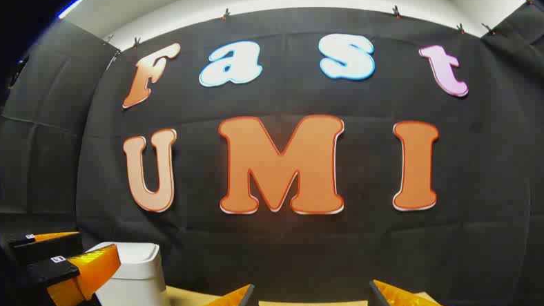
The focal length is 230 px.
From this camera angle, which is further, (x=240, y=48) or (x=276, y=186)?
(x=240, y=48)

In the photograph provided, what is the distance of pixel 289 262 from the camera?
2.016 ft

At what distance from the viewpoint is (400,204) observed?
58.7 centimetres

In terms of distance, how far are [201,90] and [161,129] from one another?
8.12 inches

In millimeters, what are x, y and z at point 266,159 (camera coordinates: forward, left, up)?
(659, 16, -23)

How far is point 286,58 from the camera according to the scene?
725mm

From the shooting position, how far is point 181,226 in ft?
2.176

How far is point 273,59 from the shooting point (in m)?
0.732

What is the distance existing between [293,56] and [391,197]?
63.6 cm

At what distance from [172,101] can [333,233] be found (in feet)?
2.470

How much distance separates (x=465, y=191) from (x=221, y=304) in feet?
2.827

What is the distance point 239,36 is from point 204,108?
38.4 cm

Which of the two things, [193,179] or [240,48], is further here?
[240,48]

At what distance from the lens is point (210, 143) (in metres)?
0.693

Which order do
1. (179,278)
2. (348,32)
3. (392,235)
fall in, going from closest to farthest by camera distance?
1. (392,235)
2. (179,278)
3. (348,32)

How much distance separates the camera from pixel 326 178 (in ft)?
2.062

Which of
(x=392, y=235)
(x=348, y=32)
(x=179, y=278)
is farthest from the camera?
(x=348, y=32)

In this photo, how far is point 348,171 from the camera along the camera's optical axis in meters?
0.623

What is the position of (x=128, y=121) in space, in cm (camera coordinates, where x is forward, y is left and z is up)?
(74.3, 58.1, 17.2)

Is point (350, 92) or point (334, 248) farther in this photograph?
point (350, 92)

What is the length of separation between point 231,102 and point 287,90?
0.612 feet

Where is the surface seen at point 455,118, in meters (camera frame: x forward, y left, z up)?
(0.601, -0.659, 0.186)

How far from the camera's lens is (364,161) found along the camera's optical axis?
621 millimetres
